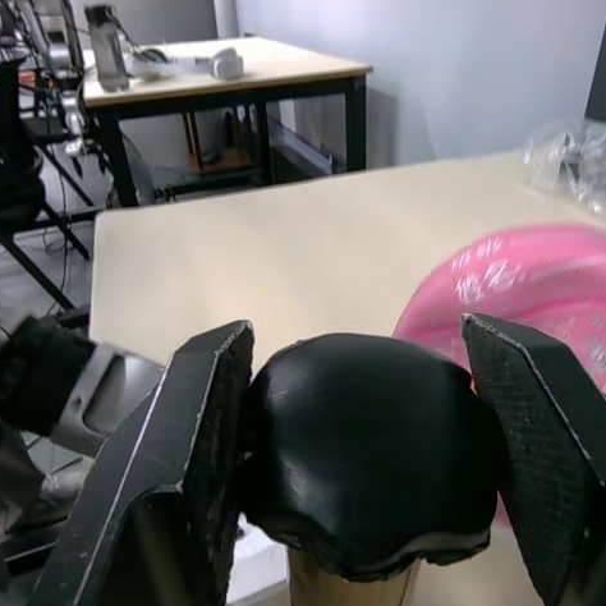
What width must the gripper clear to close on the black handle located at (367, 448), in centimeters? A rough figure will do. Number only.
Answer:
4
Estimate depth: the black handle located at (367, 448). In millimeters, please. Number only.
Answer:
73
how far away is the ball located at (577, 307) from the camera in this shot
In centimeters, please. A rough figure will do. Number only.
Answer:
23
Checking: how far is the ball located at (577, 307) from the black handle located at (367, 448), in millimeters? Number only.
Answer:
198
